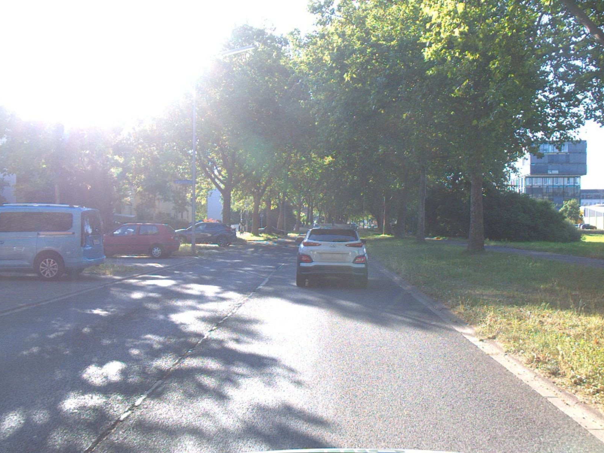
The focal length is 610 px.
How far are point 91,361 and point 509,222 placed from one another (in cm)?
5892

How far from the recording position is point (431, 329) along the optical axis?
9.12 meters

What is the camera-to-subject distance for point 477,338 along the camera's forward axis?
8.58 m

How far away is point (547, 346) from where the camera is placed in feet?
23.3

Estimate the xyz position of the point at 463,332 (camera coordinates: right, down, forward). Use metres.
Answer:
(2.38, 1.50, 8.93)

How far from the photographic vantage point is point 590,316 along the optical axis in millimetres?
8939

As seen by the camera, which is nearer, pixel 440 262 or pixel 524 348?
pixel 524 348

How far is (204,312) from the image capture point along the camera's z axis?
10.9m

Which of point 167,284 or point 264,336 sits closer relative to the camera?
point 264,336

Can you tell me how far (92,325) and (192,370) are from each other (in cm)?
346

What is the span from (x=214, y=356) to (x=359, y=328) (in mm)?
2781

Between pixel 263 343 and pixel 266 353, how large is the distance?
0.67m

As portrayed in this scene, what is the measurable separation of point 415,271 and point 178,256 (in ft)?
41.7

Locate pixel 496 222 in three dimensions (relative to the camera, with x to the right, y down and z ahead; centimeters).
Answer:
(2026, -42, 6262)

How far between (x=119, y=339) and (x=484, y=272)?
11.9 metres

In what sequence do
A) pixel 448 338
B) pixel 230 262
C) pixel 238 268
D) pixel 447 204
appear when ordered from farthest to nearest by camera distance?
1. pixel 447 204
2. pixel 230 262
3. pixel 238 268
4. pixel 448 338

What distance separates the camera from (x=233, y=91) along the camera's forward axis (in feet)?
149

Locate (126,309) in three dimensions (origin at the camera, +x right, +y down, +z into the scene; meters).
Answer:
(-3.12, 1.41, 10.97)

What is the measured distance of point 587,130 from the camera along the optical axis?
2479 centimetres

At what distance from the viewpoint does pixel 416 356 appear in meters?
7.27

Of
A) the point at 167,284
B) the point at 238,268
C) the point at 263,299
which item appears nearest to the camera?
the point at 263,299

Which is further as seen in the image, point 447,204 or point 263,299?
point 447,204

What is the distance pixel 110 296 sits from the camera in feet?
42.1
